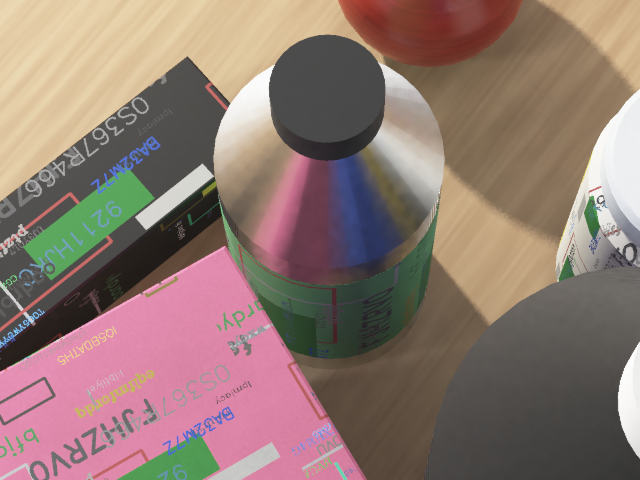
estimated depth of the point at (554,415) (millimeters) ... 329
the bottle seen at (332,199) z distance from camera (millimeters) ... 485
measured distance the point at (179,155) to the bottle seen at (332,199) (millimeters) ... 123
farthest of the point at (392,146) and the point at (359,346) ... point at (359,346)
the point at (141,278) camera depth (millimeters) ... 619
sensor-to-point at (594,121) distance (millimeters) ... 638
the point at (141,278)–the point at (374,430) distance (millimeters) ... 95
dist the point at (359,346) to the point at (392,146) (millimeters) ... 117
